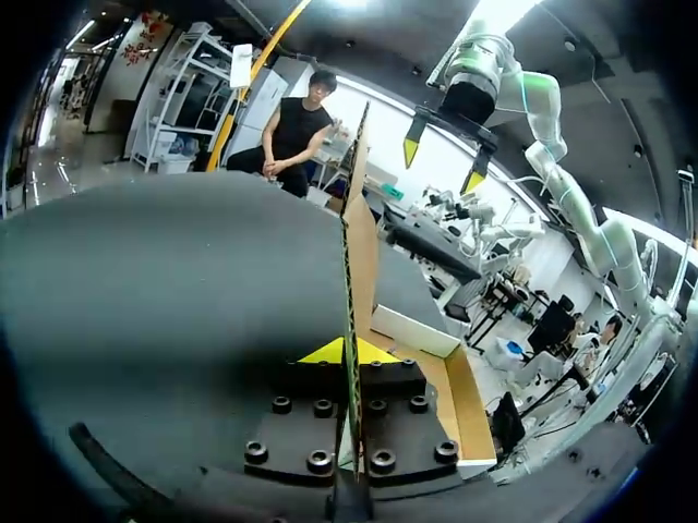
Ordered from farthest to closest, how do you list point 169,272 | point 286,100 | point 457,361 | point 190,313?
1. point 286,100
2. point 457,361
3. point 169,272
4. point 190,313

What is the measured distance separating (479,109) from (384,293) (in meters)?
0.340

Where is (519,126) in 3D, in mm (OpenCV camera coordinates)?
(3088, -2369, 2867)

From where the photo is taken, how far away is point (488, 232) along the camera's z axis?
1305mm

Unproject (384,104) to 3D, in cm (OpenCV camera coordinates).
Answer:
(69.0, -314.0, 397.4)

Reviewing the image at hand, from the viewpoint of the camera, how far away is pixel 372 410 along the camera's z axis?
61mm

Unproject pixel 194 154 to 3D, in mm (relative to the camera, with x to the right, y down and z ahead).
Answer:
(-2162, -1414, 2423)

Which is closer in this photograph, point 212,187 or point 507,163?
point 212,187

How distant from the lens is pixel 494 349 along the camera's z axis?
198.0 centimetres

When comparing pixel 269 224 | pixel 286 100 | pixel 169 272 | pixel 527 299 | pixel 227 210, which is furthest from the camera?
pixel 527 299

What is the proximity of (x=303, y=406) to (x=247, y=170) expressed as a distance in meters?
1.668

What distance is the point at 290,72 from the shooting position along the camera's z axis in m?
3.482

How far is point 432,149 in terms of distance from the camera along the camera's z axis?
13.730ft

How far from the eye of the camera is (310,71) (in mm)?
3650

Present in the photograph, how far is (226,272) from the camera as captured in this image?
24.5 centimetres

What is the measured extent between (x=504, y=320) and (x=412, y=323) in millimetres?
4559

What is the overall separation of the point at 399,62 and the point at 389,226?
4.184 m

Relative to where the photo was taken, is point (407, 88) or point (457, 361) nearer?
point (457, 361)

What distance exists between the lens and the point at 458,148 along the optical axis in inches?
161.37

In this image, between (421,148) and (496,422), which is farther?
(421,148)

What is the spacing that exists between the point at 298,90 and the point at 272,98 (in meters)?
0.848

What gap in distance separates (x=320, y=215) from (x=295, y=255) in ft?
1.009

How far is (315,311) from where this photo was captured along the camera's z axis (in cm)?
27.3
